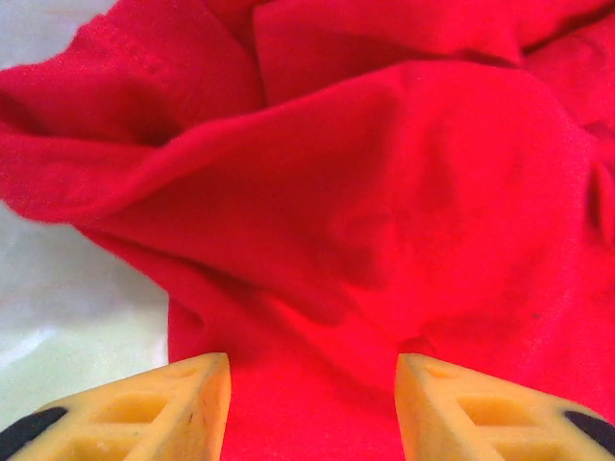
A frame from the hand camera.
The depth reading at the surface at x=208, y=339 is 10cm.
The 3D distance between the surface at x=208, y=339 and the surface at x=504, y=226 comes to 9cm.
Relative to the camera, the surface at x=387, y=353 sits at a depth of 12cm.
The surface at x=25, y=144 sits 9cm from the camera.
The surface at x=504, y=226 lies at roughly 10cm from the camera.
